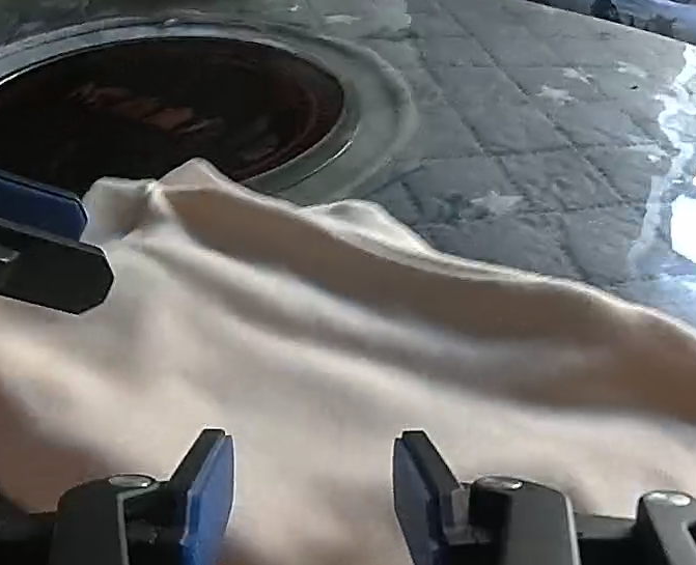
How far from the spot at pixel (238,404) is the spot at pixel (646,104)? Answer in millimetres. 356 mm
Given the spot at pixel (258,347) and the spot at pixel (152,67), return the one closer to the camera. The spot at pixel (258,347)
I need to know if the spot at pixel (453,501) is closer than 56 mm to the camera. No
The spot at pixel (433,529) — depth? Answer in millimetres. 95 mm
How far apart, point to point, are the spot at pixel (453,501) and the spot at pixel (152,67)? Answer in millimetres. 426 mm
the depth at the spot at pixel (238,404)? Answer in millimetres. 206 mm
Please determine how far apart the spot at pixel (258,347) and the spot at pixel (637,145) are. Answer in millimetres. 272 mm
